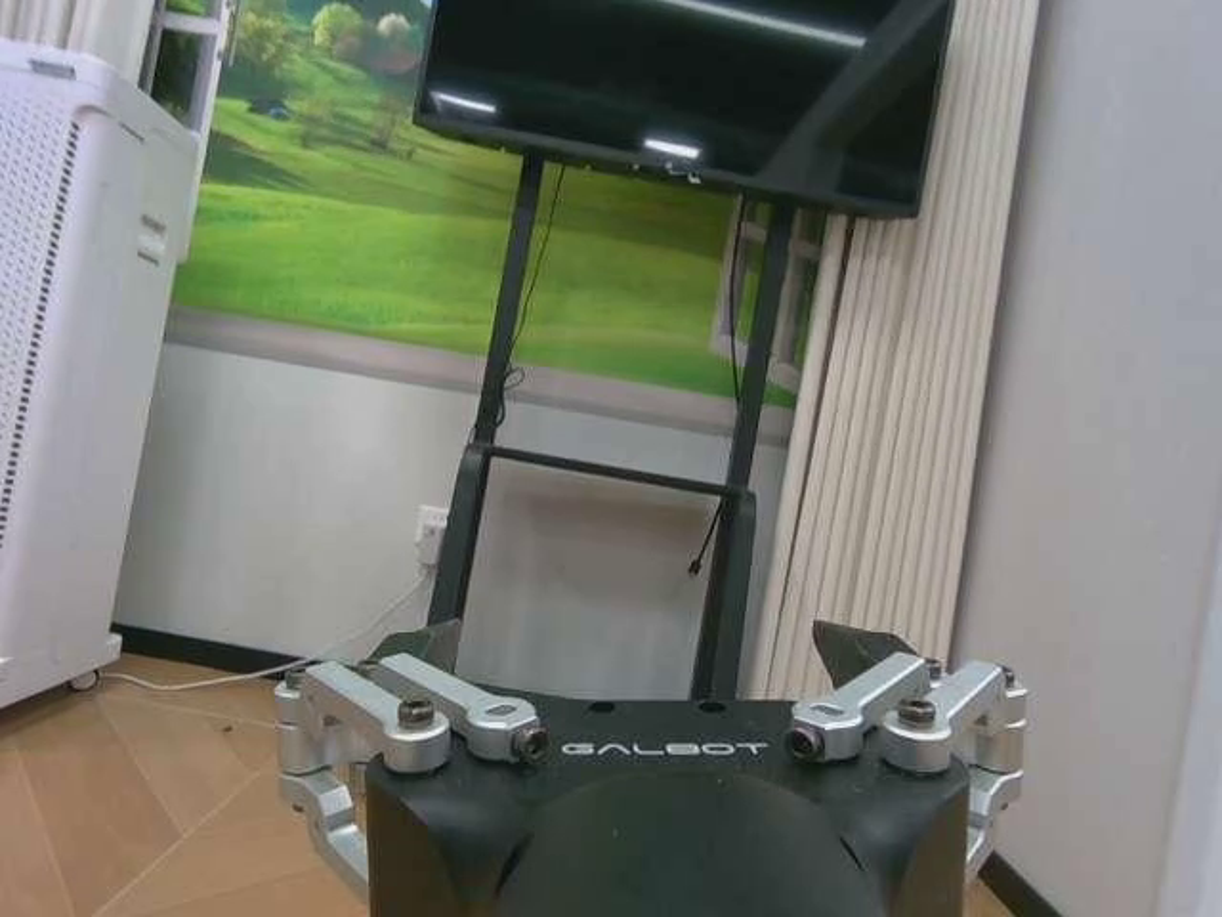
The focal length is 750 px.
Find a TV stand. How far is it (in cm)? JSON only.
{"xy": [715, 673], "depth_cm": 132.4}
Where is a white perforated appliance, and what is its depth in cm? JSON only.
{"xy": [96, 163], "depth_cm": 112.3}
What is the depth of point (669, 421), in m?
1.608
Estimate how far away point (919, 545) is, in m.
1.451
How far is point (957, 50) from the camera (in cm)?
145.6
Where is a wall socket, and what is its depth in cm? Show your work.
Position in the image: (430, 520)
Opposite edges: (425, 566), (434, 506)
Span in pixels = √((434 - 425)² + (566 - 506)²) = 61 px
Real span ≈ 12.9 cm
Distance from the camera = focal length · real span / span in pixels = 750 · 12.9 / 61 = 158.6 cm
